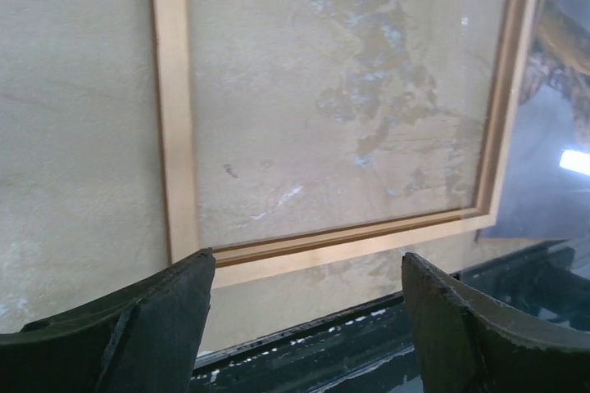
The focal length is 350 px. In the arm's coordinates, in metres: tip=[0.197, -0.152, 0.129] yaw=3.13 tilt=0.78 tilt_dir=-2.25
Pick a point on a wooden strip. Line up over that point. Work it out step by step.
Wooden strip: at (175, 191)
Spot straight below the gripper: (226, 198)
Offset right in the picture ≈ -0.034 m
Offset up in the picture ≈ 0.011 m
Picture right, in the arm's axes = (cos(yaw), sin(yaw)) = (cos(3.13), sin(3.13)) = (-1.000, 0.012)
Picture up, in the arm's axes = (-sin(yaw), cos(yaw)) = (-0.012, -1.000)
Move = offset right * picture right + offset up * picture up = -0.034 * (-1.000, 0.012) + 0.011 * (-0.012, -1.000) = (0.034, -0.011) m
Goal = tip + move = (0.197, -0.152) + (0.034, -0.011) = (0.231, -0.163) m
Distance to move = sqrt(0.034^2 + (-0.011)^2) = 0.036 m
Lined up already (within 0.02 m)? 0.036 >= 0.02, so no
